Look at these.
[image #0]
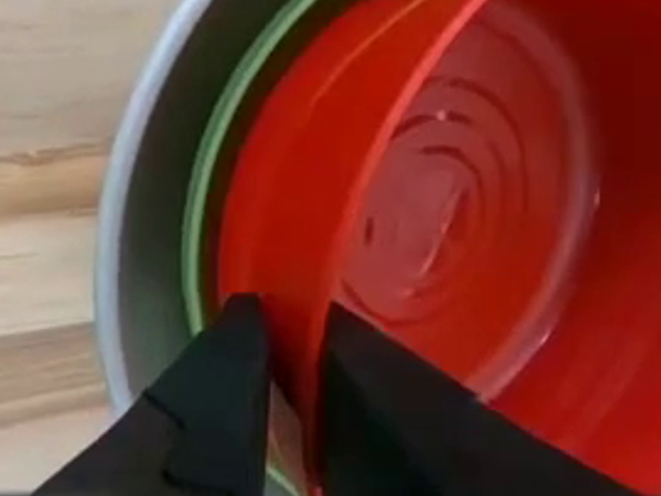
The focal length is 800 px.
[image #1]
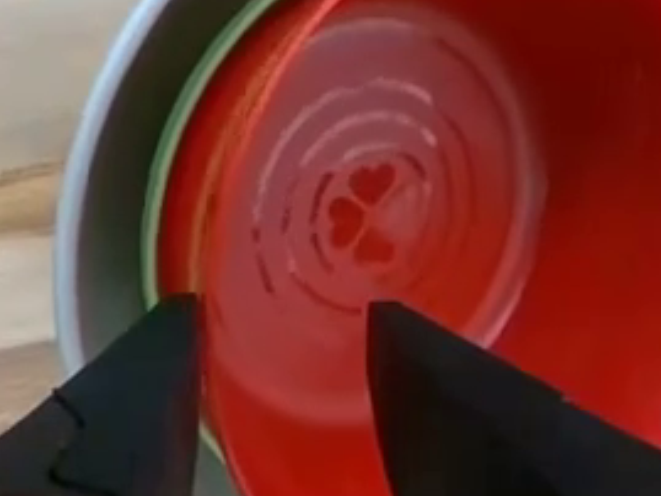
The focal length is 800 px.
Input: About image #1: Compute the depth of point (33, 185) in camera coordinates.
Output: 19.3 cm
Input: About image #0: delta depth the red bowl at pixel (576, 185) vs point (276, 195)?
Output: 5.3 cm
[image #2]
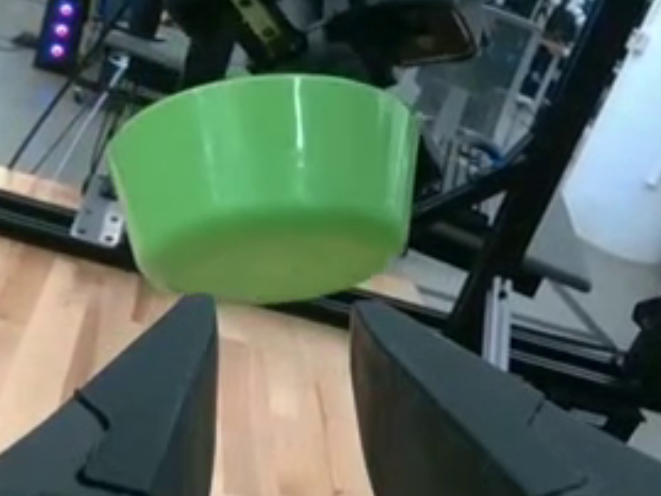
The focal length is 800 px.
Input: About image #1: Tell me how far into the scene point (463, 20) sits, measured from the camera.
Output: 16.9 cm
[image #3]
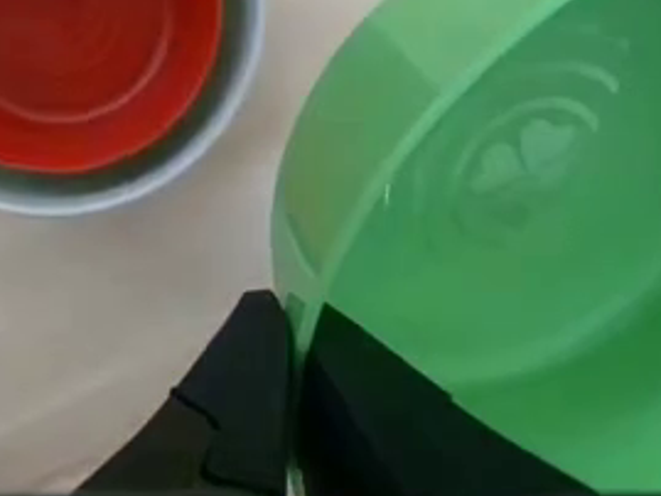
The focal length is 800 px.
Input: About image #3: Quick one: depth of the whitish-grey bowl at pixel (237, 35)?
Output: 30.0 cm
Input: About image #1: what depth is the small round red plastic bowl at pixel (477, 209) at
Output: 19.0 cm
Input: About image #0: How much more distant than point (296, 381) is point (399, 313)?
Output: 5.8 cm
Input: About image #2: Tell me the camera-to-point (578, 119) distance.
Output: 58.0 cm
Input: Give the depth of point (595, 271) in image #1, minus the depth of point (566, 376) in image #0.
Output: 2.6 cm
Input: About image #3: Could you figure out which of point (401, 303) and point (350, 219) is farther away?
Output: point (401, 303)
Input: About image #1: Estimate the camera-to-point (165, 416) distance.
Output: 7.5 cm
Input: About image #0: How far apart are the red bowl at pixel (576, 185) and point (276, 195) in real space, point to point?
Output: 7.6 cm
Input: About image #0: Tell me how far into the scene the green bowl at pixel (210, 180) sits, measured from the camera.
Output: 12.9 cm
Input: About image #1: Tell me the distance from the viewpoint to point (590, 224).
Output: 19.0 cm
